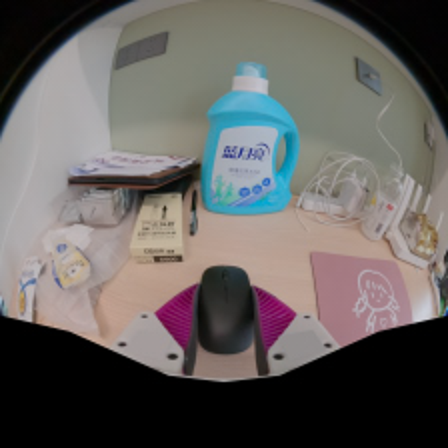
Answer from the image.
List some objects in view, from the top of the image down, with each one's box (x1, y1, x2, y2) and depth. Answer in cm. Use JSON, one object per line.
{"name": "blue detergent bottle", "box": [202, 62, 300, 214], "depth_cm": 23.2}
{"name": "stack of papers", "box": [70, 152, 196, 178], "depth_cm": 33.7}
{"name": "white cable", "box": [298, 152, 380, 226], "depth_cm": 36.4}
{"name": "white power strip", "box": [296, 192, 364, 218], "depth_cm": 35.1}
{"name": "beige cardboard box", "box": [130, 194, 184, 262], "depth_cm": 23.1}

